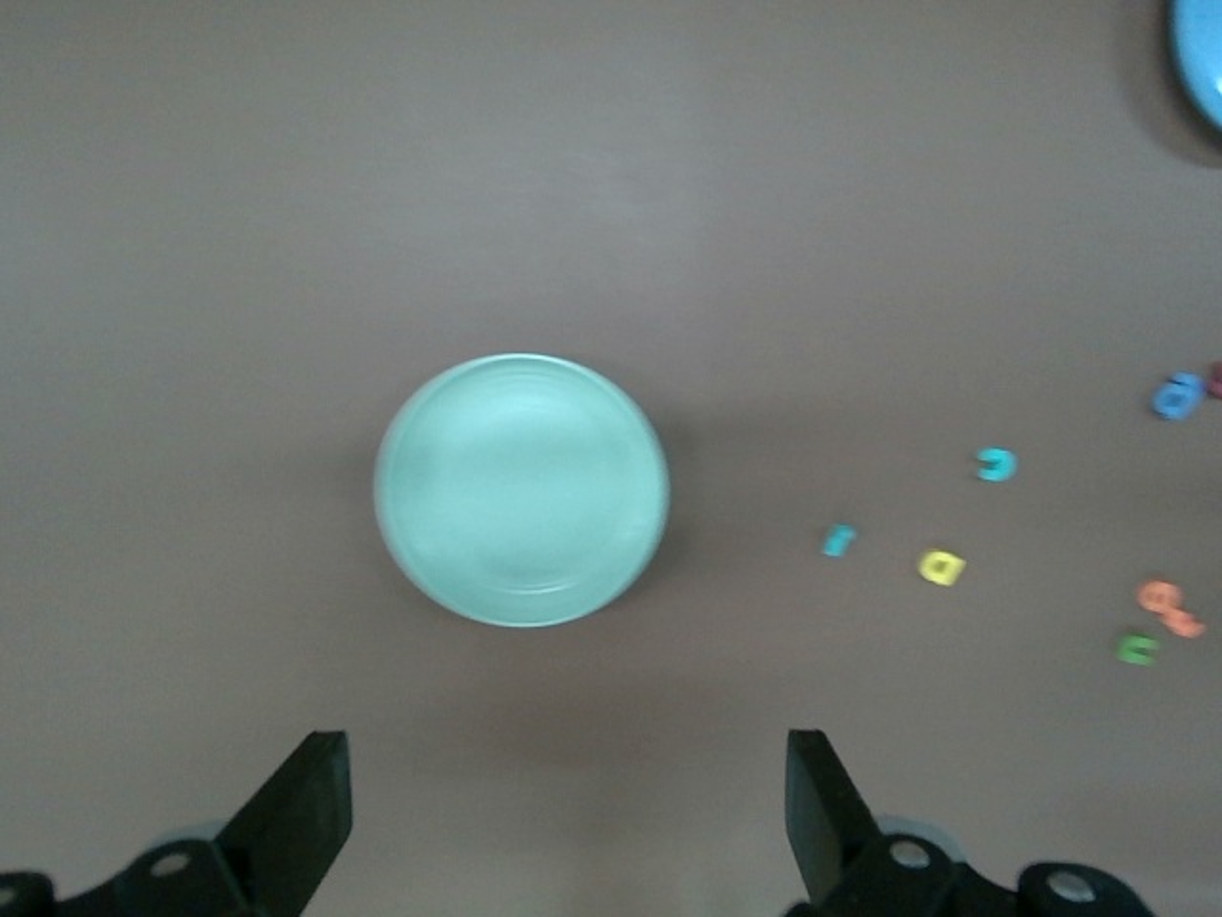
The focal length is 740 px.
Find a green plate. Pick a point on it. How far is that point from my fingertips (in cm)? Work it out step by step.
Where the fingertips would meet: at (570, 746), depth ≈ 16.4 cm
Green plate: at (524, 491), depth ≈ 54.2 cm
Ahead = object depth - fingertip depth = 54.2 - 16.4 = 37.8 cm
Right of the fingertips ≈ -5.7 cm
Down from the fingertips ≈ -4.4 cm
Distance = √(ahead² + right² + down²) = √(37.8² + (-5.7)² + (-4.4)²) = 38.5 cm
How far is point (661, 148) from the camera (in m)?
0.497
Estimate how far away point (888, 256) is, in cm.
52.2
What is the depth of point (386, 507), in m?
0.516
